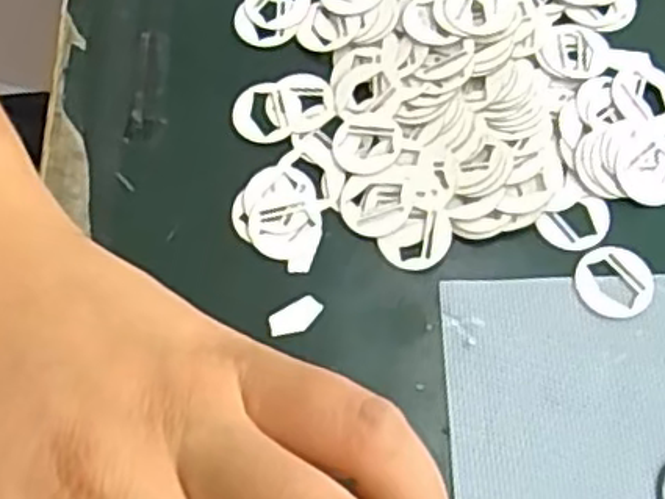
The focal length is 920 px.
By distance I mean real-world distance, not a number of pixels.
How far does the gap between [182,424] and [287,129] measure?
0.343ft

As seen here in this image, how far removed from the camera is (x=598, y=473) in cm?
20.8

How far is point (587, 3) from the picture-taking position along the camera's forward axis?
25.2cm

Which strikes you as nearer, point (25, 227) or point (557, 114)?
point (25, 227)

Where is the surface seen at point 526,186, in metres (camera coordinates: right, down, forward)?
(0.047, -0.015, 0.227)

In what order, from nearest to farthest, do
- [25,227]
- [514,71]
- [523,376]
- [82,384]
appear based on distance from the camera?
[82,384] < [25,227] < [523,376] < [514,71]

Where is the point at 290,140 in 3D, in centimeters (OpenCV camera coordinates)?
(-1.1, -2.9, 23.9)

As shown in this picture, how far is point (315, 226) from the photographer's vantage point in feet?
0.754

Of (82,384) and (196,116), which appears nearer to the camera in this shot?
(82,384)

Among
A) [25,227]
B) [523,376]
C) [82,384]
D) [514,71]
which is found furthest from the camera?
[514,71]

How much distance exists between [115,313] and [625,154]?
13.4cm

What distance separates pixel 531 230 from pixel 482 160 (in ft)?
0.069

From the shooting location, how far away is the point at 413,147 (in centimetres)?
23.2

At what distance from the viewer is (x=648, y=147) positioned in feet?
0.769

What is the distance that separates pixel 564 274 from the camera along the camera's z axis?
0.227 m

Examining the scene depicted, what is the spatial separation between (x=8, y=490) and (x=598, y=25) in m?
0.191

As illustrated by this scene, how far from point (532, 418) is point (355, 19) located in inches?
4.49

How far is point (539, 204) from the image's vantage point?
227mm

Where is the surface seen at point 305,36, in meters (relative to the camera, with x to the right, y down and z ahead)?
(-0.007, -0.058, 0.249)

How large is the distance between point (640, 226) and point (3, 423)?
0.514 ft

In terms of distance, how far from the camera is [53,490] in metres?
0.145

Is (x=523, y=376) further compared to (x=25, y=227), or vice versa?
(x=523, y=376)

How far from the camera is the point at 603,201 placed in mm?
232
